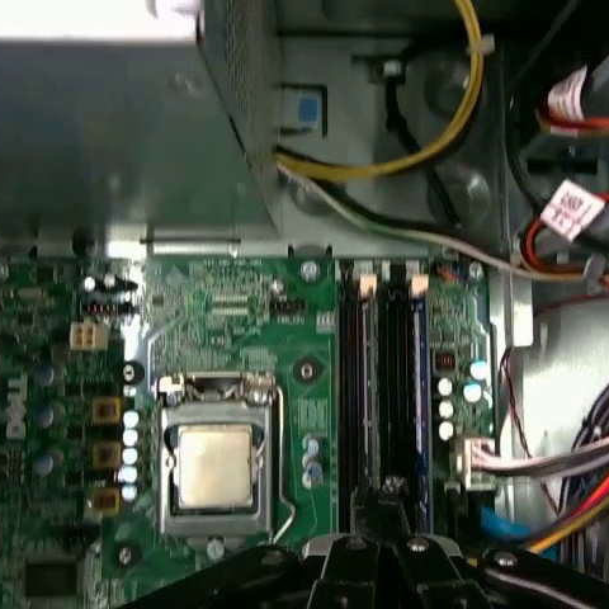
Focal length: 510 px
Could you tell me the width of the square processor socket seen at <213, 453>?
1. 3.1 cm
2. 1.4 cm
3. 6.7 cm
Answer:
1. 3.1 cm
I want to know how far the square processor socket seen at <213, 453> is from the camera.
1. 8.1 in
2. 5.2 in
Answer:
1. 8.1 in
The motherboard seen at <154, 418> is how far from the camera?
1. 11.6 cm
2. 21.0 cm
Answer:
2. 21.0 cm
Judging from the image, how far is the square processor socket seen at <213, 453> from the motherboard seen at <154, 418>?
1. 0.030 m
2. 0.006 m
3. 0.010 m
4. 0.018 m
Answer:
1. 0.030 m
